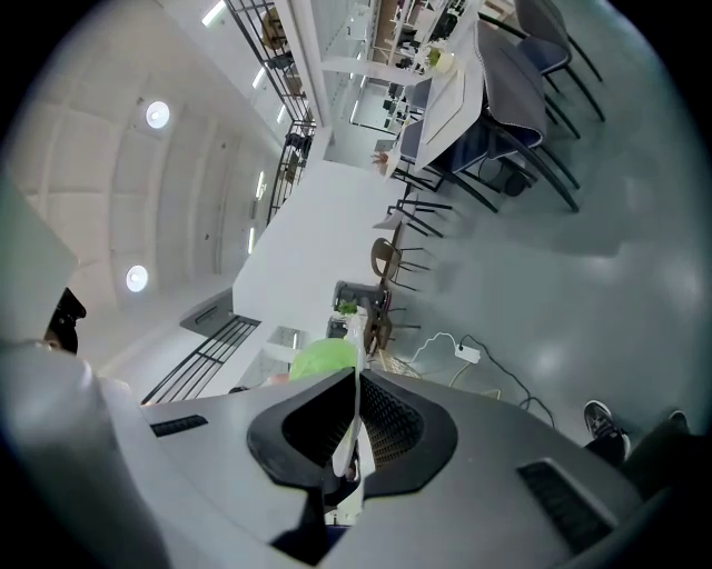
> the camera and pixel (307,215) less than 6.6 m apart? True or false?
true
> What distance is pixel (441,158) from the camera at? Reply in plain English.
Pixel (441,158) sits 0.91 m from the camera.
> From the camera, how far is pixel (358,278)? Reply in plain English.
The distance from the camera to pixel (358,278) is 3.39 m.
> For the log: distance between pixel (215,288) and pixel (307,215)? Reply in plain English.
Going straight from pixel (215,288) to pixel (307,215) covers 3.65 m.
> From pixel (486,195), how far is pixel (441,158)? Reply in plain English.
The straight-line distance between pixel (486,195) and pixel (441,158) is 0.58 m.
> From this vantage point, how far off is pixel (333,321)? Reply in plain English.
The distance between the lens and pixel (333,321) is 3.48 m.
> Out of pixel (338,271) and pixel (486,195), which one is the farther away? Reply in plain English.
Looking at pixel (338,271) and pixel (486,195), the one further back is pixel (338,271).
